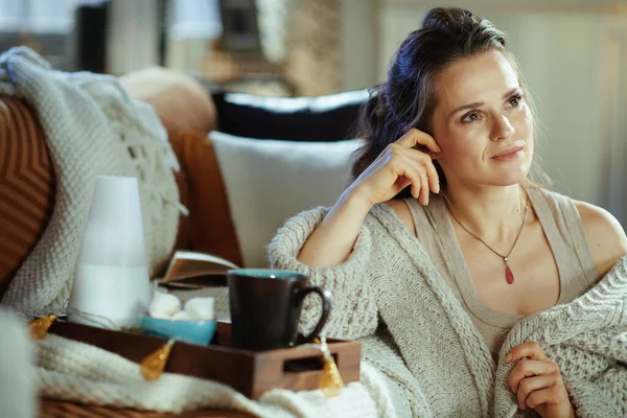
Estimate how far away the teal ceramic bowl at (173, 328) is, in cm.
181.9
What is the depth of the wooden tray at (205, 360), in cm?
177.7
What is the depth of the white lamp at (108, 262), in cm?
192.0
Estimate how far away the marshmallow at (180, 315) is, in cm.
184.2
